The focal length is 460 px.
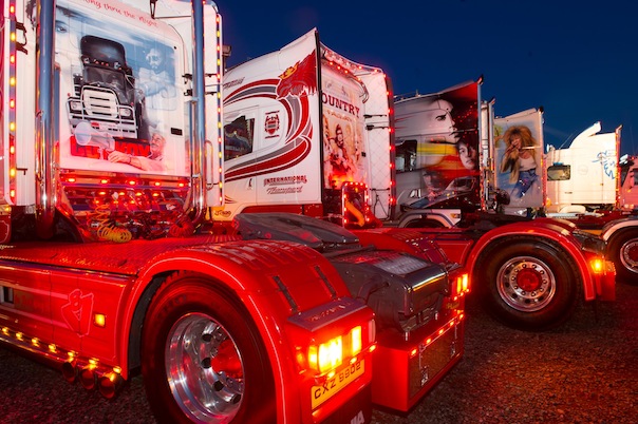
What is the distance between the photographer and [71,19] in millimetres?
4023

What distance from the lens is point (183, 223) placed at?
15.7 ft

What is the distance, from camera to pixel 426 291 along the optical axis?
2836 mm

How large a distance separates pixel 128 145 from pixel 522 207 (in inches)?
553

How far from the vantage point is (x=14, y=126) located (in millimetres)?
3666

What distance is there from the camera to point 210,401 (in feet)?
8.74

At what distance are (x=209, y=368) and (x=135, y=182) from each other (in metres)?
2.39

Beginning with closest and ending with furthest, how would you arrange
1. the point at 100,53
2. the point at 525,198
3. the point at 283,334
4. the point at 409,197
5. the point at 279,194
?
the point at 283,334
the point at 100,53
the point at 279,194
the point at 409,197
the point at 525,198

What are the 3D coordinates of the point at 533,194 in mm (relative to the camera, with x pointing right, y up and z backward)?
(7080, 574, -15242)

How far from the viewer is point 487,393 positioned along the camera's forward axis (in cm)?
342

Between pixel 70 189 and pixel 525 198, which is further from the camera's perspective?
pixel 525 198

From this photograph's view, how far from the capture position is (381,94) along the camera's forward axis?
8500mm

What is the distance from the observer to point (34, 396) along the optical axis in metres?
3.42

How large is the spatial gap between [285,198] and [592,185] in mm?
13528

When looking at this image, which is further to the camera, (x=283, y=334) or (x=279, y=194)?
(x=279, y=194)

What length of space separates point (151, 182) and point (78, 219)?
31.6 inches

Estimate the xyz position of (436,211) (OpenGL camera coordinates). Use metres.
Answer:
(2.57, 0.01, -10.11)

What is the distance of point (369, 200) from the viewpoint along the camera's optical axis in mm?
8516

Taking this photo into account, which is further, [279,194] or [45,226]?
[279,194]

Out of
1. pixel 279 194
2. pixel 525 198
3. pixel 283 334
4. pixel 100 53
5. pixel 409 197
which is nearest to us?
pixel 283 334

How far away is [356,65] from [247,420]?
23.1 feet

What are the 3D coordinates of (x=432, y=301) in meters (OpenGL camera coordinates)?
(0.73, -0.57, -2.97)

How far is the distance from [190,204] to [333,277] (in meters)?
2.78
